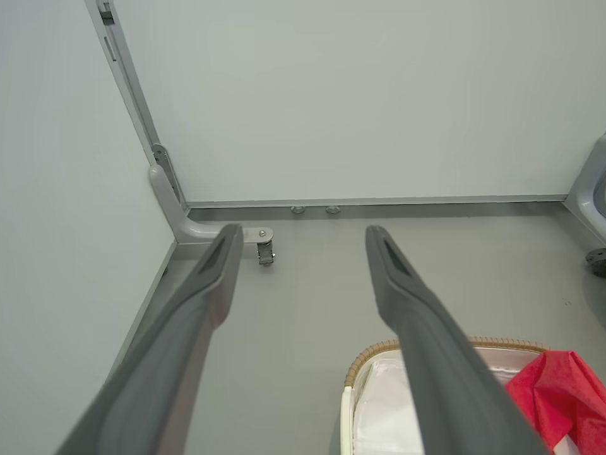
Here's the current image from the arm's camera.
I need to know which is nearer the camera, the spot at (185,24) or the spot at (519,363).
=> The spot at (519,363).
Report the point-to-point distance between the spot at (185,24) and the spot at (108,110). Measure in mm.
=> Approx. 207 millimeters.
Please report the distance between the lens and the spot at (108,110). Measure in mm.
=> Approx. 440 millimeters.
